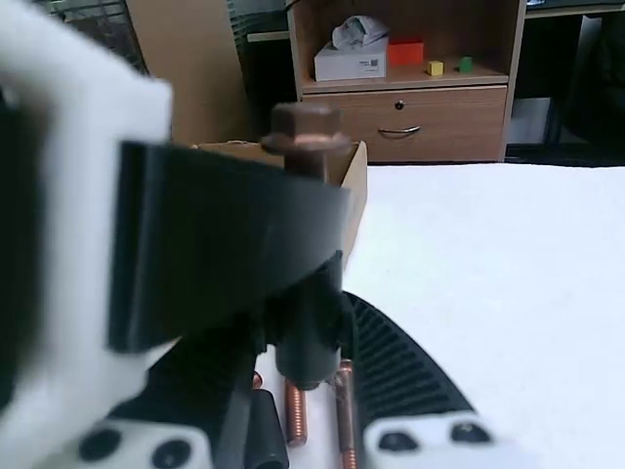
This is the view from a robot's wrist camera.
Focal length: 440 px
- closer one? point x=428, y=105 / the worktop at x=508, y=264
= worktop at x=508, y=264
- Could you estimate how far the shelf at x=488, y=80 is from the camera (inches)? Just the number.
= 40.2
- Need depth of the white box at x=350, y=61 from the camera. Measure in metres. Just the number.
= 1.124
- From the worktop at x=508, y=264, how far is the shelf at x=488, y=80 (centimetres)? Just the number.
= 86.3
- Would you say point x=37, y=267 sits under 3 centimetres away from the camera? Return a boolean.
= False
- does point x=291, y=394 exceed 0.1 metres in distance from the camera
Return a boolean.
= True
